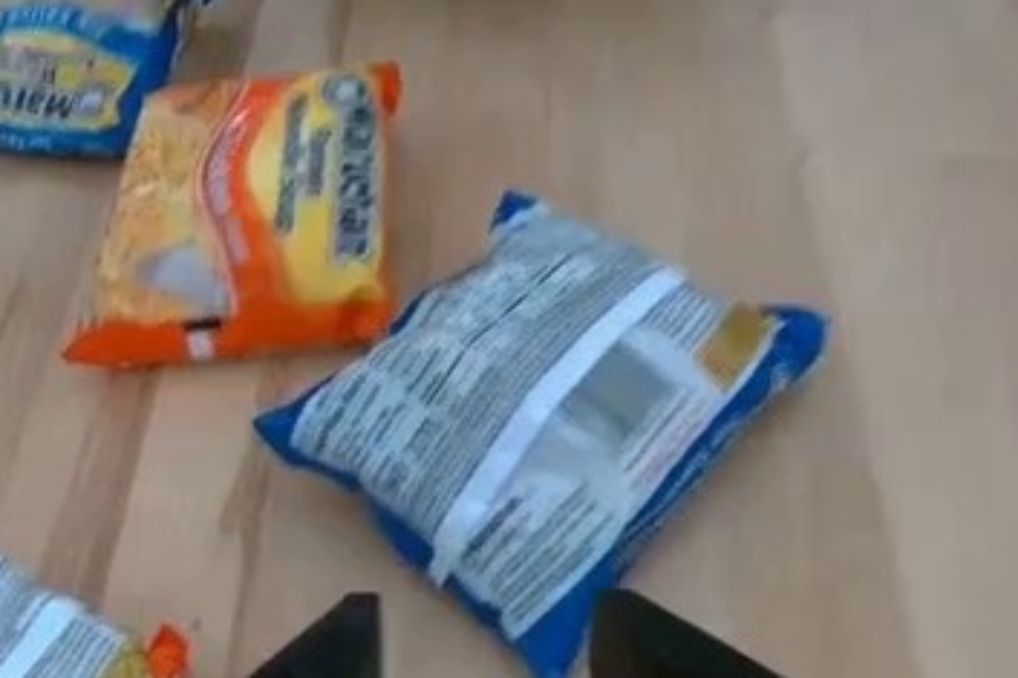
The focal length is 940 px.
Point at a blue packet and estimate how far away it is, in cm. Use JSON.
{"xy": [549, 434], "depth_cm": 24.7}
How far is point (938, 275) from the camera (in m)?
0.309
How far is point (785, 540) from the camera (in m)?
0.266
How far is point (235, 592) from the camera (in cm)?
28.1
